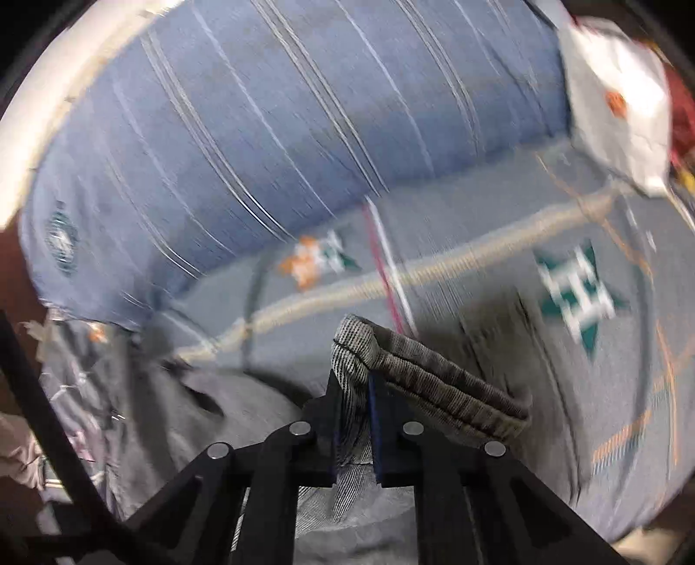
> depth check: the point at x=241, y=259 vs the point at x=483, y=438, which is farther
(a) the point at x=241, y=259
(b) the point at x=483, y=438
a
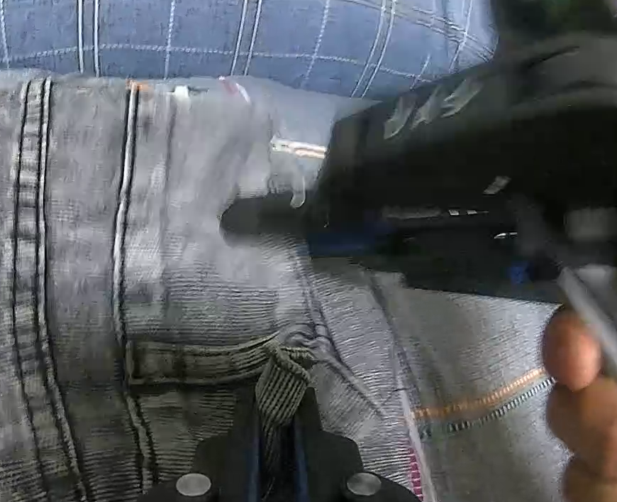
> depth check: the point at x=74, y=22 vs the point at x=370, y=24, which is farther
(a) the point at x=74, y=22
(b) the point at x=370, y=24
b
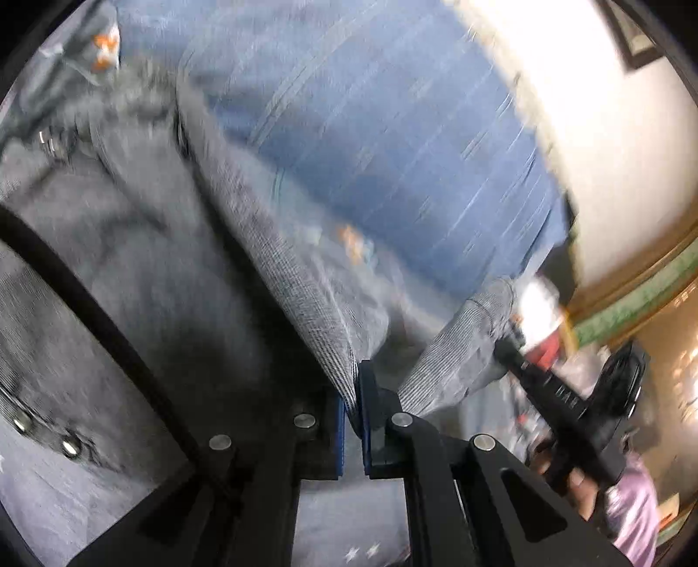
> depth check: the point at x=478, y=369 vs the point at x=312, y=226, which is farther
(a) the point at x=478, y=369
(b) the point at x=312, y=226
b
